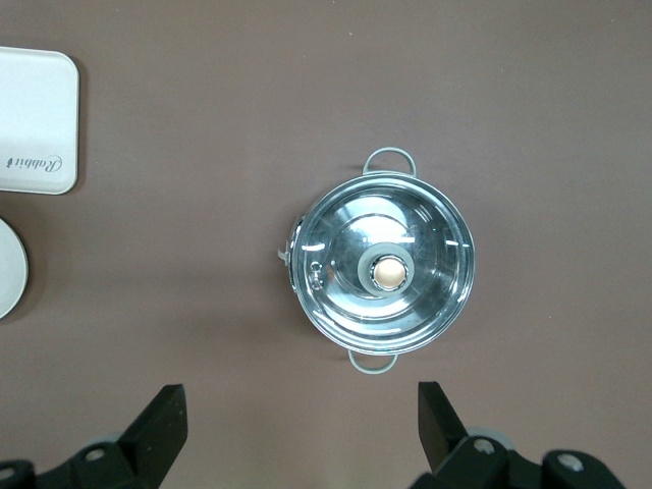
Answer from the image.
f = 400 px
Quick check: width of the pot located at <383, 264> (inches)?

The span of the pot located at <383, 264> from edge to edge is 9.9 in.

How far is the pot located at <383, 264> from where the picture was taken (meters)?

The camera is separated from the pot located at <383, 264> by 0.479 m.

